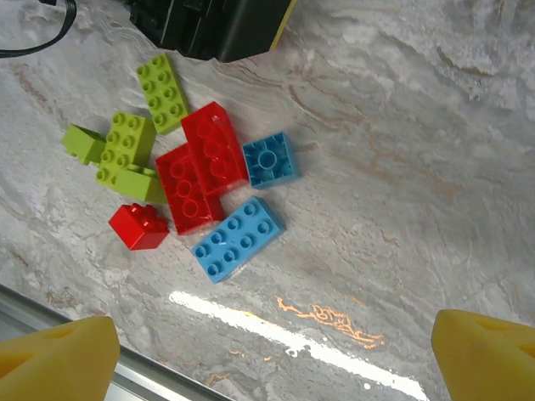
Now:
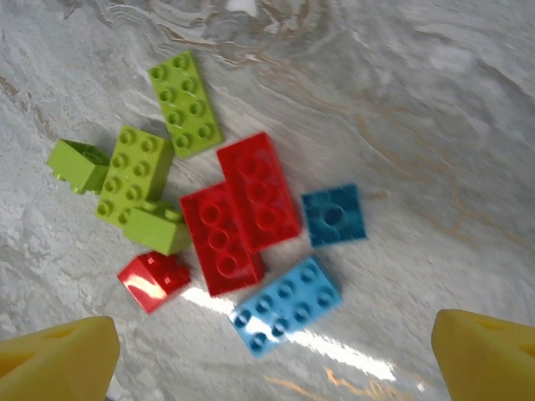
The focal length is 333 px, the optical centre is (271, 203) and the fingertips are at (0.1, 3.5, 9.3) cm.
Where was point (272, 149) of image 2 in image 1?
[222, 115]
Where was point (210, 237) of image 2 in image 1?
[177, 187]
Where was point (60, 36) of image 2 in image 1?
[77, 56]
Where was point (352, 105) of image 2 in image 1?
[287, 79]
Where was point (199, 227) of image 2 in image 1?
[170, 180]
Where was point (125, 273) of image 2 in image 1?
[114, 219]
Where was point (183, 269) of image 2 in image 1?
[162, 220]
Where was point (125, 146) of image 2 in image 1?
[117, 125]
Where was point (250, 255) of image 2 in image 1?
[206, 197]
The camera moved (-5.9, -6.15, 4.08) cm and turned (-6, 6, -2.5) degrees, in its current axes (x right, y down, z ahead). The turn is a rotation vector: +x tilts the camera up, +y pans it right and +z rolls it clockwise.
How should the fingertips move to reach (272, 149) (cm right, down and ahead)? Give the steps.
Same point in image 1: (222, 115)
Lens distortion: small
Without the rotation = (222, 115) rotated by (6, -6, 2.5) degrees = (188, 71)
Parallax in x = 188 − 272 = -84 px
Pixels from centre = 188 − 271 = -83 px
Depth = (focal length × move right − pixels from centre × move ahead) ÷ parallax = (333 × (-5.9) − (-83) × 4.08) ÷ (-84) = (-1964.7 − (-338.64)) ÷ (-84) = -1626.06 ÷ (-84) = 19.4 cm
Right of the camera = (x − centre x) × depth ÷ focal length = (272 − 271) × 19.4 ÷ 333 = 0.1 cm
Down from the camera = (y − centre y) × depth ÷ focal length = (149 − 203) × 19.4 ÷ 333 = -3.1 cm
From the fingertips = (right, down, depth) − fingertips = (0.1, -3.1, 19.4) − (0.1, 3.5, 9.3) = (0.0, -6.6, 10.1) cm
If I closed now, would that point be between the fingertips? no
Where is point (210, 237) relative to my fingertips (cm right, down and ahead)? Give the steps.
Same point in image 1: (177, 187)
Lens distortion: small
Without the rotation = (177, 187) rotated by (6, -6, 2.5) degrees = (138, 145)
Parallax in y = 145 − 237 = -92 px
Pixels from centre = 145 − 203 = -58 px
Depth = (focal length × move down − pixels from centre × move ahead) ÷ parallax = (333 × (-6.15) − (-58) × 4.08) ÷ (-92) = (-2047.95 − (-236.64)) ÷ (-92) = -1811.31 ÷ (-92) = 19.7 cm
Right of the camera = (x − centre x) × depth ÷ focal length = (210 − 271) × 19.7 ÷ 333 = -3.6 cm
Down from the camera = (y − centre y) × depth ÷ focal length = (237 − 203) × 19.7 ÷ 333 = 2.0 cm
From the fingertips = (right, down, depth) − fingertips = (-3.6, 2.0, 19.7) − (0.1, 3.5, 9.3) = (-3.7, -1.5, 10.4) cm
If I closed now, would that point be between the fingertips? no
